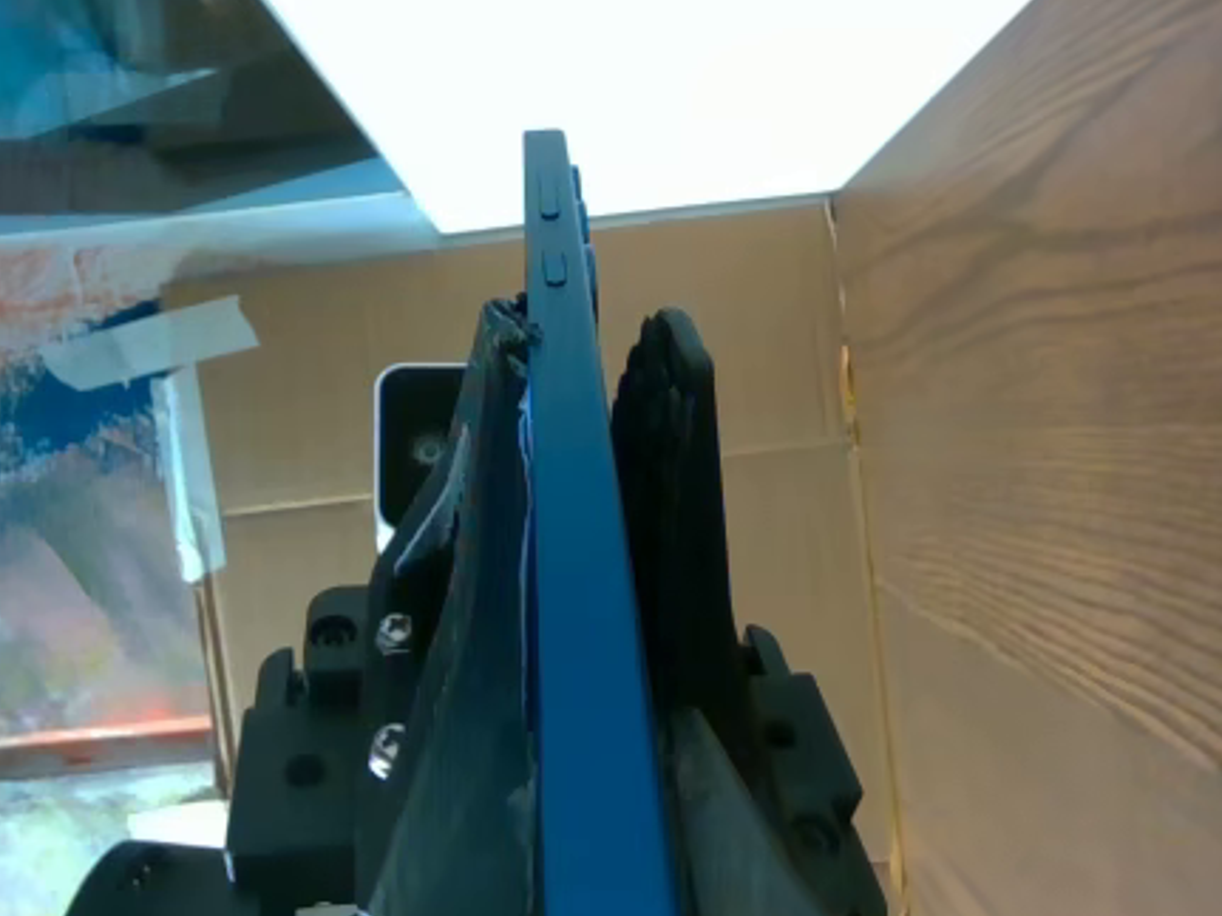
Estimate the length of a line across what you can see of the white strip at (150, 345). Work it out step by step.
Physical size ≈ 18.4 cm
Edges: (52, 373), (246, 319)
Size in pixels = sqrt((246 - 52)^2 + (373 - 319)^2) = 201 px
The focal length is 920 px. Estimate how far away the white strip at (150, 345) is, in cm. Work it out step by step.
Distance from the camera = focal length * physical size / size in pixels = 920 * 18.4 / 201 = 84.2 cm
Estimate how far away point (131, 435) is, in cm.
82.3
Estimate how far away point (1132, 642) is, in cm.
42.0
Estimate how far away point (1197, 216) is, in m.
0.344
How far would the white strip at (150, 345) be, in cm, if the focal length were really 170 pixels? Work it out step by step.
Distance from the camera = focal length * physical size / size in pixels = 170 * 18.4 / 201 = 15.6 cm
